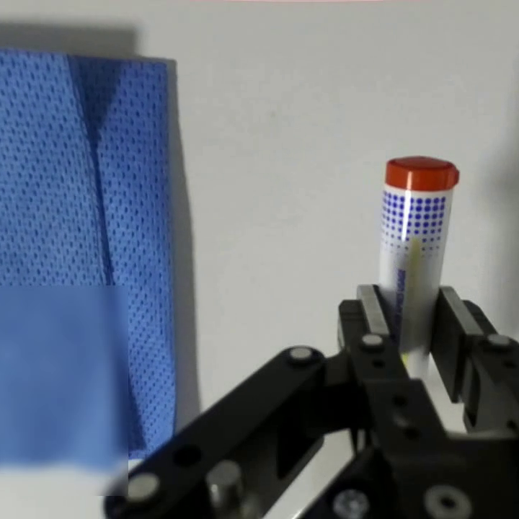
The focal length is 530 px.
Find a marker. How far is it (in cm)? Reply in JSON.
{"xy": [420, 181], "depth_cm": 14.2}
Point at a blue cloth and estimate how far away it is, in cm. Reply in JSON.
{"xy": [14, 139], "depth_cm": 19.1}
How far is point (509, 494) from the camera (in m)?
0.081
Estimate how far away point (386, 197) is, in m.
0.150
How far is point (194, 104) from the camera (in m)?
0.204
